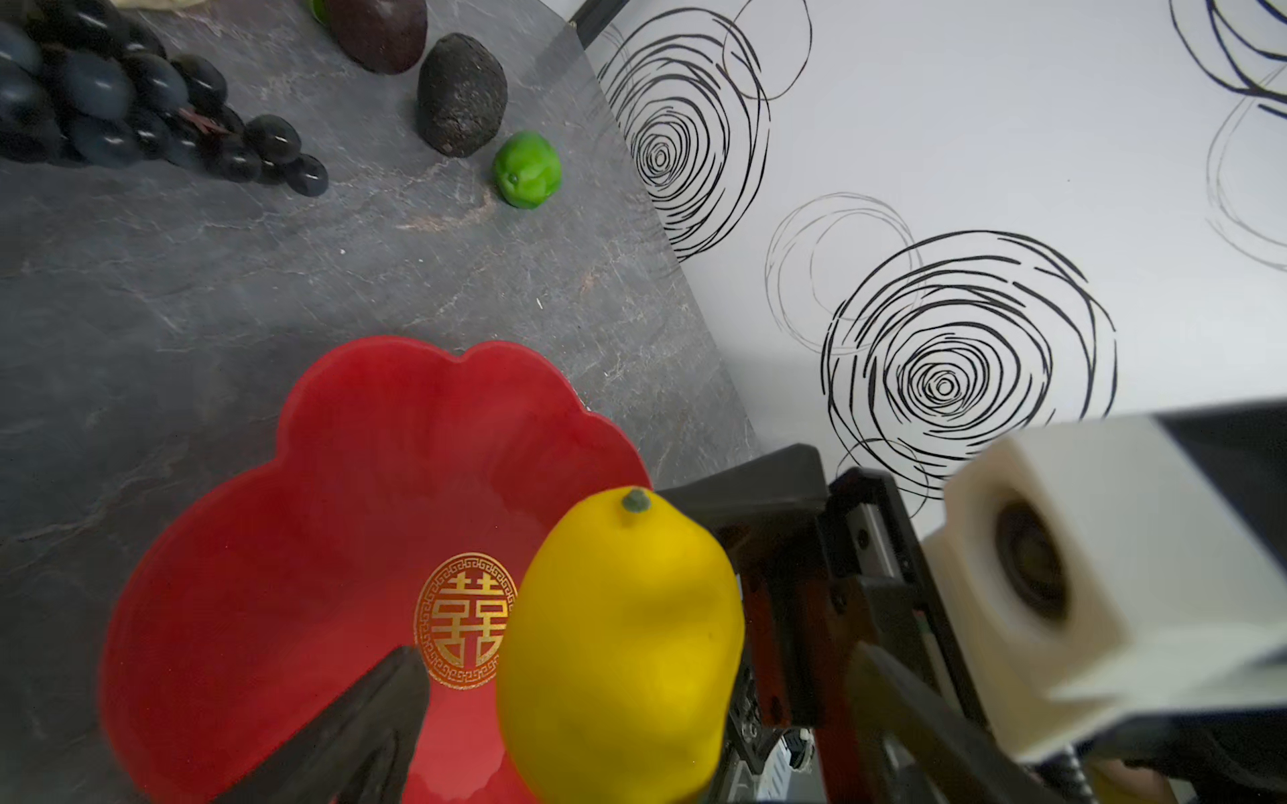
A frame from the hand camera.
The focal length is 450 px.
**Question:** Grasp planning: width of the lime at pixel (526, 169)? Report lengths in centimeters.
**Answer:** 5.6 centimeters

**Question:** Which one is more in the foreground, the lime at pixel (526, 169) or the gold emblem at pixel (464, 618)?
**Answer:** The gold emblem

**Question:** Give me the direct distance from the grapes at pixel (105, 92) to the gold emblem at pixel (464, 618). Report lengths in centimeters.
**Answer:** 22.8 centimeters

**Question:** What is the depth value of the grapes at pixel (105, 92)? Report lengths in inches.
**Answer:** 5.7 inches

